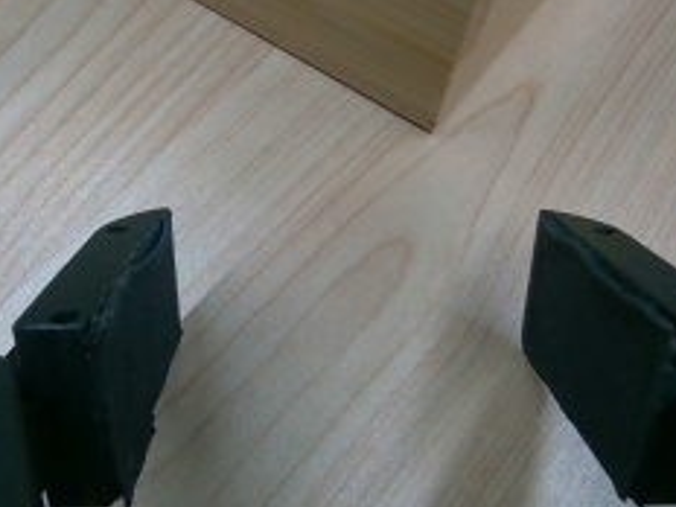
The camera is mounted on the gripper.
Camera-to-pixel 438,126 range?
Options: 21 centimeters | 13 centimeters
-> 13 centimeters
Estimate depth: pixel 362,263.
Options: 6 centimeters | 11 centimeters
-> 11 centimeters
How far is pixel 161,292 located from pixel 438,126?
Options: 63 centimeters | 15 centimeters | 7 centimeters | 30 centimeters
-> 7 centimeters
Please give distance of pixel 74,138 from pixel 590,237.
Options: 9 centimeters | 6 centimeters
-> 9 centimeters
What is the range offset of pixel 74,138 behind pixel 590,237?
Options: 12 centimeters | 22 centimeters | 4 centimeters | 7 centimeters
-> 4 centimeters
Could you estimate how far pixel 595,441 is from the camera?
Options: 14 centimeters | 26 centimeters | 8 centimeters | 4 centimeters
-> 8 centimeters
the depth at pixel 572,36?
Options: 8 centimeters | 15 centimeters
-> 15 centimeters
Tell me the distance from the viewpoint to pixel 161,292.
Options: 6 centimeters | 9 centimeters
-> 9 centimeters
